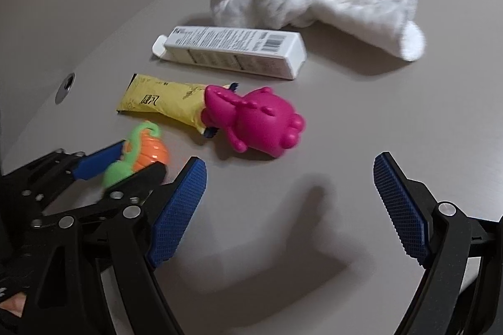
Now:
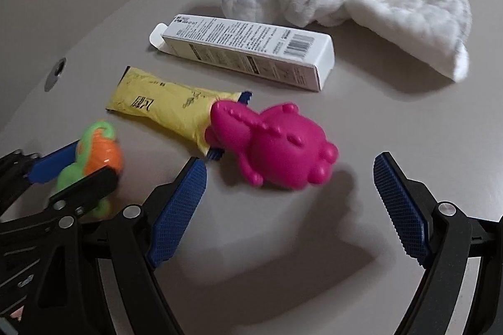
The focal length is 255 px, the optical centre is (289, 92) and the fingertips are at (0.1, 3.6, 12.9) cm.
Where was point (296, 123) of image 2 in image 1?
[269, 99]
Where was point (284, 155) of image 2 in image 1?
[260, 125]
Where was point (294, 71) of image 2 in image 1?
[270, 64]
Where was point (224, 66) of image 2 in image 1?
[216, 66]
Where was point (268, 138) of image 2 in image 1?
[247, 111]
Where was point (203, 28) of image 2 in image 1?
[197, 36]
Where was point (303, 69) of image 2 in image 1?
[277, 61]
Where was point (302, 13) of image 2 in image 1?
[276, 18]
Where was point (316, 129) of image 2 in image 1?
[286, 104]
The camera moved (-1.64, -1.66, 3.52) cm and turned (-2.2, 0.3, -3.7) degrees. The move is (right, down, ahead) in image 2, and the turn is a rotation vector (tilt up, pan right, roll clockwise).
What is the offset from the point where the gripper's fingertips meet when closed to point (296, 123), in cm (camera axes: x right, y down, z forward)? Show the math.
Match in image 1: (269, 99)
Lens distortion: small
With the camera's turn undone = (269, 99) rotated by (2.2, -0.3, 3.7) degrees = (268, 88)
Disparity in y = 88 - 123 = -35 px
Pixels from centre = 88 - 92 = -4 px
Depth = (focal length * move down - pixels from centre * move ahead) / disparity = (255 * (-1.66) - (-4) * 3.52) / (-35) = (-423.3 - (-14.08)) / (-35) = -409.22 / (-35) = 11.7 cm
Right of the camera = (x - centre x) * depth / focal length = (296 - 289) * 11.7 / 255 = 0.3 cm
Down from the camera = (y - centre y) * depth / focal length = (123 - 92) * 11.7 / 255 = 1.4 cm
From the fingertips = (right, down, depth) - fingertips = (0.3, 1.4, 11.7) - (0.1, 3.6, 12.9) = (0.2, -2.2, -1.2) cm
Is that point where the fingertips would close? no
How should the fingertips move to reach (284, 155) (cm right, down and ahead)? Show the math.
Match in image 1: (260, 125)
Lens distortion: small
With the camera's turn undone = (260, 125) rotated by (2.2, -0.3, 3.7) degrees = (257, 113)
Disparity in y = 113 - 155 = -42 px
Pixels from centre = 113 - 92 = 21 px
Depth = (focal length * move down - pixels from centre * move ahead) / disparity = (255 * (-1.66) - 21 * 3.52) / (-42) = (-423.3 - 73.92) / (-42) = -497.22 / (-42) = 11.8 cm
Right of the camera = (x - centre x) * depth / focal length = (284 - 289) * 11.8 / 255 = -0.2 cm
Down from the camera = (y - centre y) * depth / focal length = (155 - 92) * 11.8 / 255 = 2.9 cm
From the fingertips = (right, down, depth) - fingertips = (-0.2, 2.9, 11.8) - (0.1, 3.6, 12.9) = (-0.3, -0.7, -1.1) cm
Is that point where the fingertips would close? yes
